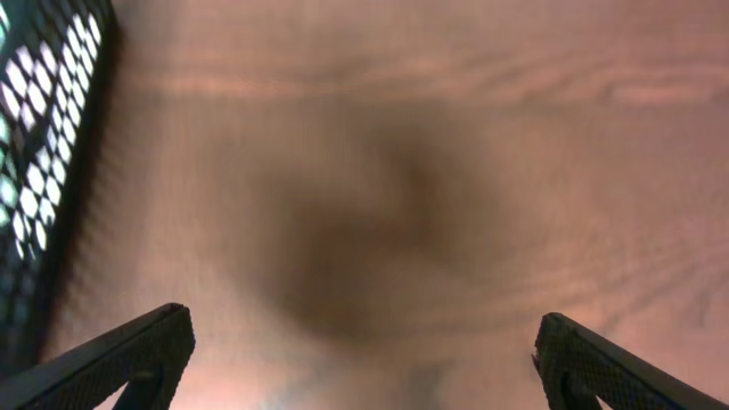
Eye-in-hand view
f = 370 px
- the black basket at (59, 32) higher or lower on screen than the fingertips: higher
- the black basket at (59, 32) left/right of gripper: left
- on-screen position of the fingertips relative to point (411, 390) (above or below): above
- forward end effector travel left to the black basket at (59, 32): 14.1 cm
